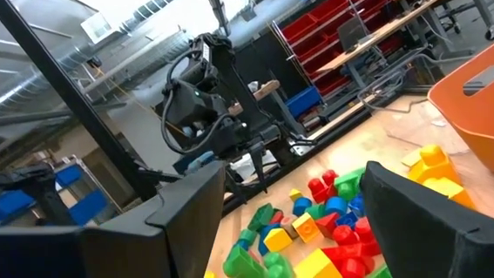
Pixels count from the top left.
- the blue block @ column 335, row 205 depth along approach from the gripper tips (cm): 29
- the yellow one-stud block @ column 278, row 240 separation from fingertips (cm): 40
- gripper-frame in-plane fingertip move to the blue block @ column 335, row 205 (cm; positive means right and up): [+10, -23]
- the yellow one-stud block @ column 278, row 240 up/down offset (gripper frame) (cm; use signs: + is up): -29
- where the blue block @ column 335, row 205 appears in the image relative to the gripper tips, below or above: below
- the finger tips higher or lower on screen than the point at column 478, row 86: lower
